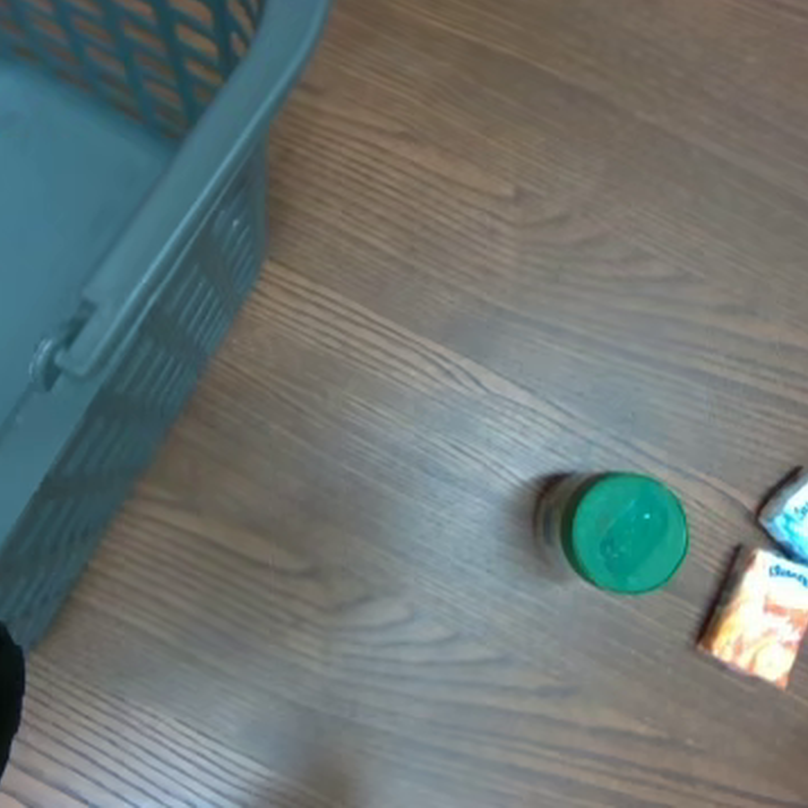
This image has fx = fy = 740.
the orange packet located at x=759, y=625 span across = 2.1 inches
